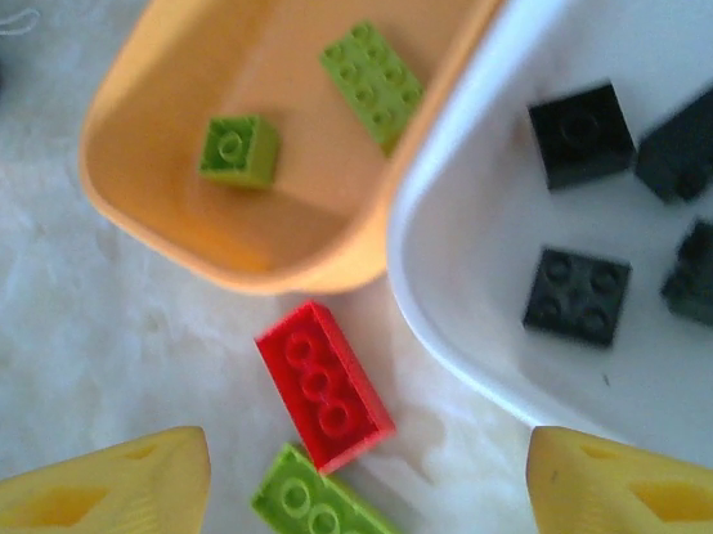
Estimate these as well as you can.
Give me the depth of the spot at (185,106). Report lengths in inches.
10.7 inches, roughly.
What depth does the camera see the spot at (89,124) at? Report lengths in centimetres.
Its depth is about 23.5 centimetres.
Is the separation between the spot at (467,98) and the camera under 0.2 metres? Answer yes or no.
Yes.
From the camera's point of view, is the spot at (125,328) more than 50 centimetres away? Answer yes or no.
No.
